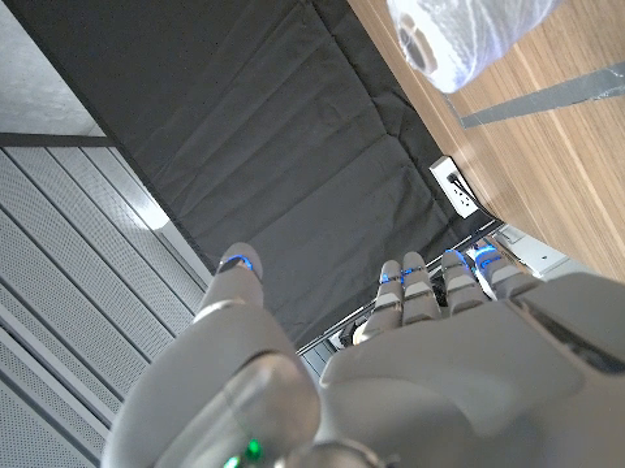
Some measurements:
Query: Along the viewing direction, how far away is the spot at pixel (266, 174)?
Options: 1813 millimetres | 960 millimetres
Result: 960 millimetres
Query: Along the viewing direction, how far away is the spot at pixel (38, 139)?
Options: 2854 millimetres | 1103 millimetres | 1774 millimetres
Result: 1774 millimetres
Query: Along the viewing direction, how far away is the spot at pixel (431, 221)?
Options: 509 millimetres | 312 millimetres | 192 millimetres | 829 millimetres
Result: 829 millimetres
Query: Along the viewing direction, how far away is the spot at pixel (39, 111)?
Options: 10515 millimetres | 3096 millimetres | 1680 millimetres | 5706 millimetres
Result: 1680 millimetres
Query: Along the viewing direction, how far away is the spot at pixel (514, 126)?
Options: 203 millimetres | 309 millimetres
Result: 309 millimetres
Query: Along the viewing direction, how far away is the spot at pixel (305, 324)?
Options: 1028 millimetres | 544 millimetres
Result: 1028 millimetres
